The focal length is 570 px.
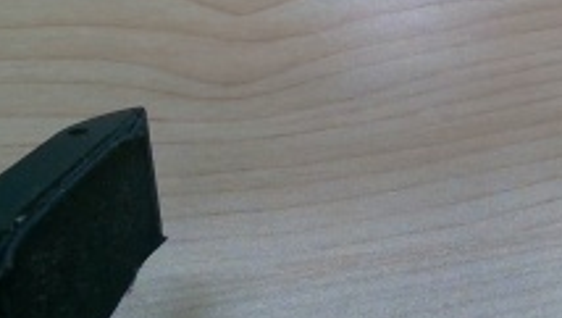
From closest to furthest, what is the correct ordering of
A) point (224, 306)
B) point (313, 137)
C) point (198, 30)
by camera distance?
point (224, 306) < point (313, 137) < point (198, 30)

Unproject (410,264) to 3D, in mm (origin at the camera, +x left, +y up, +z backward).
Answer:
(-29, -23, -123)

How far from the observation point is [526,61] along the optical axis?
154 mm

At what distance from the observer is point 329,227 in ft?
0.42

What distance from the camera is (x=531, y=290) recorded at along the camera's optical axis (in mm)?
118

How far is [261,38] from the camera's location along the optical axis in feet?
0.53

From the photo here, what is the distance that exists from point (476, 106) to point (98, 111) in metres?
0.10

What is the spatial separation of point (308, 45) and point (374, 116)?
3.0 cm

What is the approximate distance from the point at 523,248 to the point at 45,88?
12.3 cm

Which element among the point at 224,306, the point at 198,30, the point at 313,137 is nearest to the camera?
the point at 224,306

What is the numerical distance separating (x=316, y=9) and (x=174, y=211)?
74 mm

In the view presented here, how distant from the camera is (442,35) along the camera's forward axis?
0.16 metres

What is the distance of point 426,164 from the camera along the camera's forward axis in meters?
0.14

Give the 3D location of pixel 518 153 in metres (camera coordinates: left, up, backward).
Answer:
(-0.060, 0.001, -0.137)

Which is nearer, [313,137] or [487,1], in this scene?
[313,137]

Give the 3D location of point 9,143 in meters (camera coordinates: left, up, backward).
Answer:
(0.062, 0.004, -0.145)

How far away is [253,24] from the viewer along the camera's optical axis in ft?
0.54

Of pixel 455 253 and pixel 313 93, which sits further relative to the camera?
pixel 313 93

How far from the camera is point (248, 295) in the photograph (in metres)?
0.12

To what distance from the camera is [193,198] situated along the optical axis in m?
0.14

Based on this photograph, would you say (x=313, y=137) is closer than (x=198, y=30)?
Yes

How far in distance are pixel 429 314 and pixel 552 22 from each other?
0.333 feet

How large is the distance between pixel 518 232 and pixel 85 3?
13.4cm
